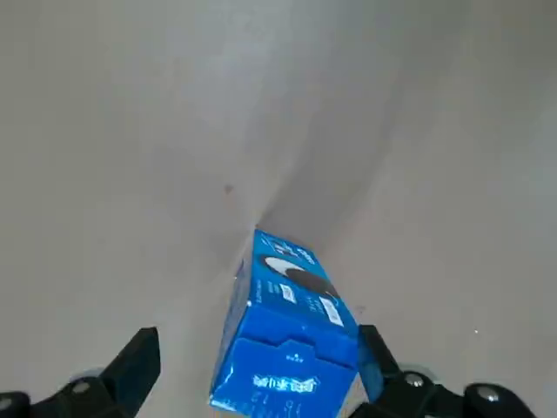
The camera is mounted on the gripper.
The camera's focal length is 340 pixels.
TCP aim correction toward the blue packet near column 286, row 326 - right by 0.5 inches, up by 0.2 inches
